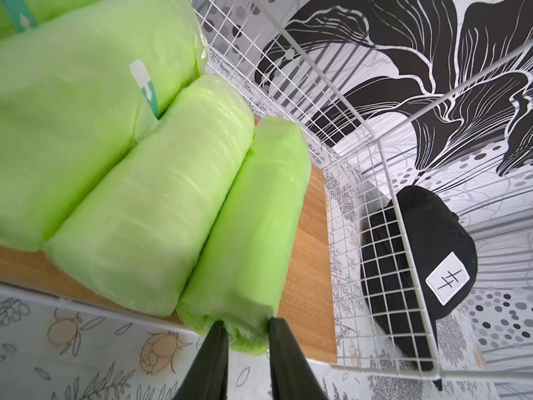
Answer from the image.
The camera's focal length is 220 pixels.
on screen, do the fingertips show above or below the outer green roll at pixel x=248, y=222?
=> below
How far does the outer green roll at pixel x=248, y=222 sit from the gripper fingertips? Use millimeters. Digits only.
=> 45
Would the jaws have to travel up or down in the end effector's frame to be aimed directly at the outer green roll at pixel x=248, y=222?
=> up
